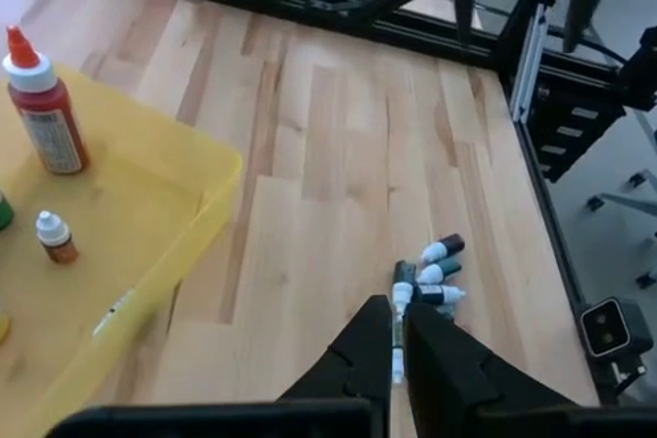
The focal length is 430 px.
If I'm looking through this camera, how far away is the yellow tray at pixel (x=145, y=205)?
14.2 inches.
Could you tell me the width of the red bottle at pixel (x=39, y=94)?
1.4 inches.
Can u tell how long the red bottle at pixel (x=39, y=94) is
4.6 inches.
